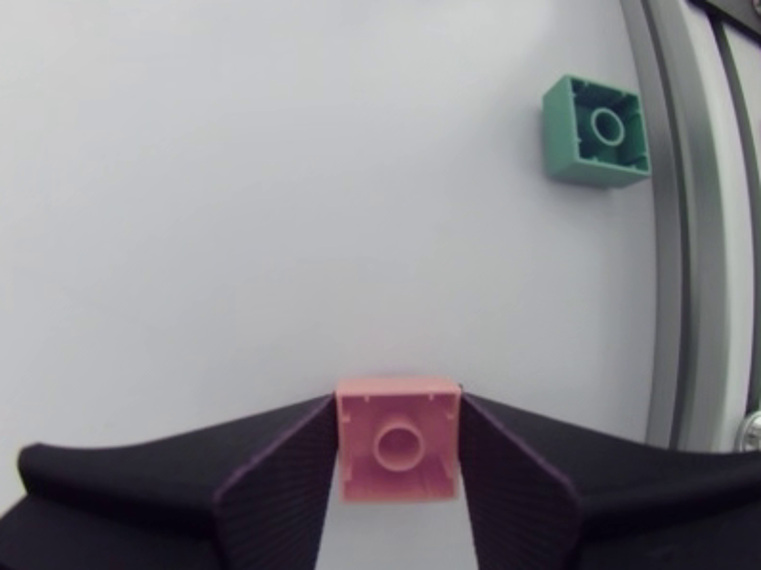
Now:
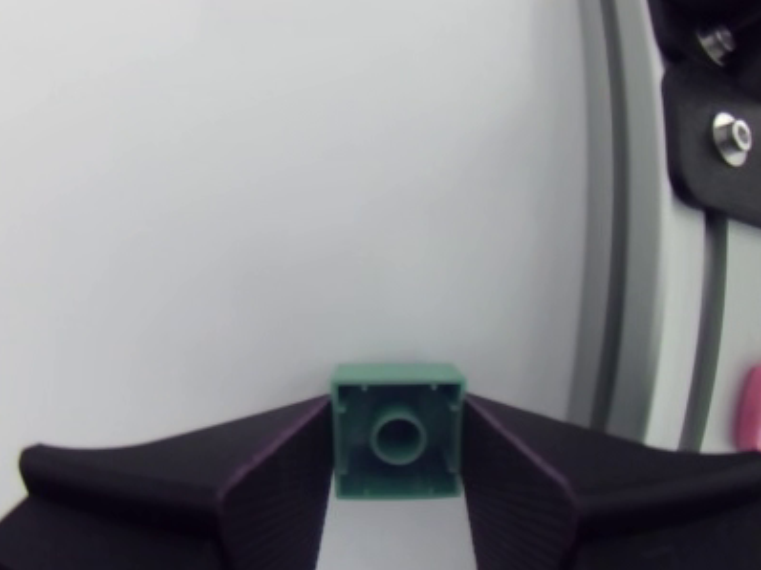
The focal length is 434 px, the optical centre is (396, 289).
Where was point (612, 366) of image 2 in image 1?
[676, 113]
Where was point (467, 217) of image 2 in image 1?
[555, 25]
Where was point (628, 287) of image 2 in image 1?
[672, 55]
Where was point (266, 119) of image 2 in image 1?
out of view
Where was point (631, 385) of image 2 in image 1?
[695, 105]
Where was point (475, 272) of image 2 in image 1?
[567, 57]
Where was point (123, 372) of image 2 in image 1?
[285, 111]
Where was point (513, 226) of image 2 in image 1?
[585, 35]
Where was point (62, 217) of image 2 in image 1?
[228, 6]
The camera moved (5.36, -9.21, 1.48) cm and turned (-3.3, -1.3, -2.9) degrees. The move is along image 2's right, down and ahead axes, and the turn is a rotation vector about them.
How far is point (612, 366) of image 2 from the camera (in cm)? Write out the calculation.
Same point in image 1: (676, 113)
Lens distortion: too large to triangulate
Depth ≈ 11.2 cm
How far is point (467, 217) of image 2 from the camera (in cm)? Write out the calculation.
Same point in image 1: (555, 25)
Lens distortion: too large to triangulate
Depth ≈ 12.3 cm
